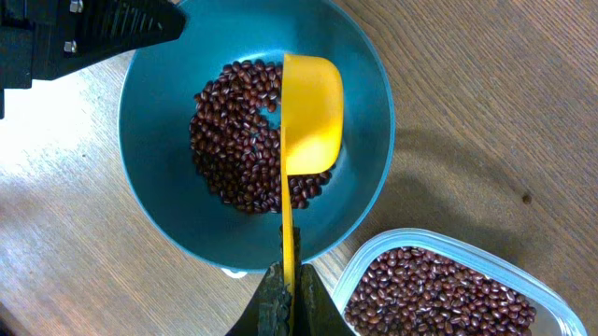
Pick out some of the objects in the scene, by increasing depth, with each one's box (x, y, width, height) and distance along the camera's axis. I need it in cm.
white plastic container: [333, 229, 254, 107], 19.6 cm
blue bowl: [119, 0, 275, 272], 21.1 cm

